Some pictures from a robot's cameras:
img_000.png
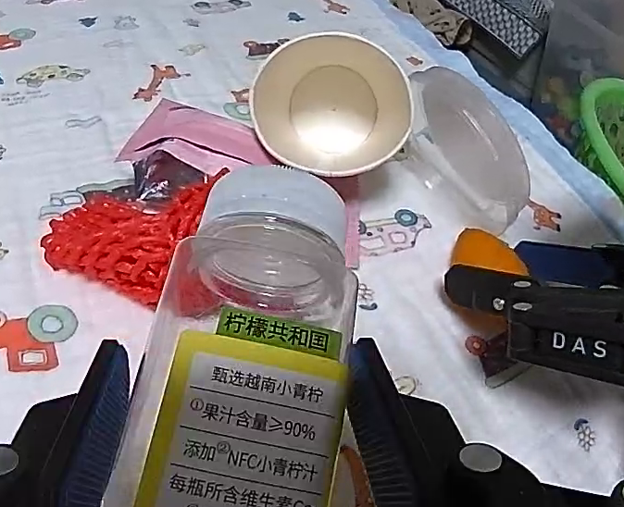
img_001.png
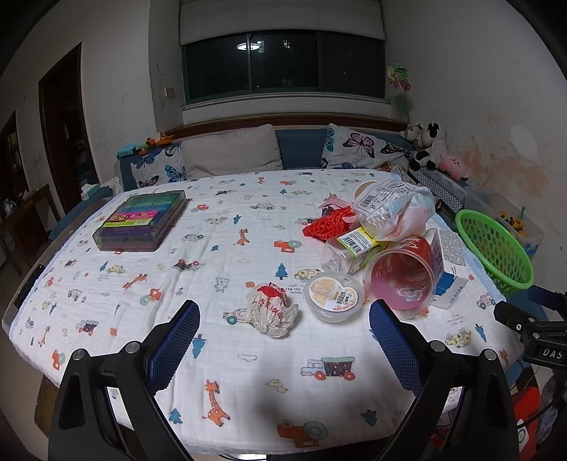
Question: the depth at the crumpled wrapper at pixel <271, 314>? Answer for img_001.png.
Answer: 21.3 cm

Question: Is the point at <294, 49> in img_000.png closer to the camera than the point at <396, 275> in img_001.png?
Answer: yep

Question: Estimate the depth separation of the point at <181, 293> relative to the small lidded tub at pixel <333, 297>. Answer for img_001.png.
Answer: 5.0 cm

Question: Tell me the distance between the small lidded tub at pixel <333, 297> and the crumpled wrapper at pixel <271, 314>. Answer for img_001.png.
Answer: 7.2 cm

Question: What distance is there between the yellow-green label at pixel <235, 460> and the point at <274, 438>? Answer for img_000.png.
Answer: 0.8 cm

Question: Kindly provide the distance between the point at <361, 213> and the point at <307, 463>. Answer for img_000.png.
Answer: 21.9 cm

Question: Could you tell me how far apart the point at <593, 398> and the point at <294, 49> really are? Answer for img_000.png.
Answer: 21.9 cm

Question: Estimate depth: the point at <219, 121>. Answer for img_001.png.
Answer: 145.3 cm

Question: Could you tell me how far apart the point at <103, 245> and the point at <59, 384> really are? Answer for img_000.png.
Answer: 6.3 cm

